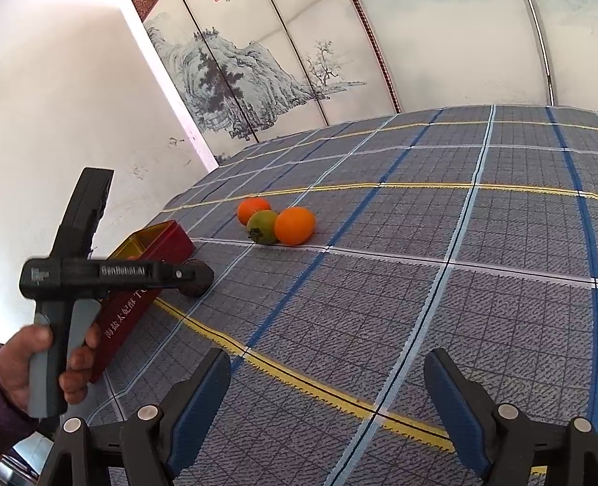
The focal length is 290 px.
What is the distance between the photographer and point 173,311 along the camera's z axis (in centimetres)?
28.2

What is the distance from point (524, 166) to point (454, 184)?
0.278 ft

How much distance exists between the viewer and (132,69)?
150.7 centimetres

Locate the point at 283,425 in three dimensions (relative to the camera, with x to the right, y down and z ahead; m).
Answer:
(-0.010, 0.097, 0.135)

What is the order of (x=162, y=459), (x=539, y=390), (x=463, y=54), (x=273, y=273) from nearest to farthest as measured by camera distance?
(x=162, y=459)
(x=539, y=390)
(x=273, y=273)
(x=463, y=54)

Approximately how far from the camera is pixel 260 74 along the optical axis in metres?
1.288

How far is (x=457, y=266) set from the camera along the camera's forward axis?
17.1 cm

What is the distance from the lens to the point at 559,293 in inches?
4.57

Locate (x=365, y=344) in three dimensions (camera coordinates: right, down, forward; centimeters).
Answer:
(3.8, 5.7, 15.7)

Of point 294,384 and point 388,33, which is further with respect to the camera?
point 388,33

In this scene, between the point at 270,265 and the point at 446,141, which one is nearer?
the point at 270,265

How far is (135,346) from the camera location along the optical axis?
0.265 metres

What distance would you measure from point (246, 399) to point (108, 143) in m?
1.947

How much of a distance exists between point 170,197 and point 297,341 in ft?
6.343

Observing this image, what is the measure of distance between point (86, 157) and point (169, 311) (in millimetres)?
1755

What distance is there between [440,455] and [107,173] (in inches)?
11.30

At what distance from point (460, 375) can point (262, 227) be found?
232 mm

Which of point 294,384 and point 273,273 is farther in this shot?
point 273,273

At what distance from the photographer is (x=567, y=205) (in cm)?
16.1

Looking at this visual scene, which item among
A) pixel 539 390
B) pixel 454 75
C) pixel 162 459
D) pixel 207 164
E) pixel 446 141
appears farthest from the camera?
pixel 207 164

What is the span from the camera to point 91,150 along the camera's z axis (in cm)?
143.2

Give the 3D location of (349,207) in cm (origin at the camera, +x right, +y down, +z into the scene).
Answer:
(5.1, -3.7, 29.3)

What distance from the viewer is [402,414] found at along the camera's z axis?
0.113 meters
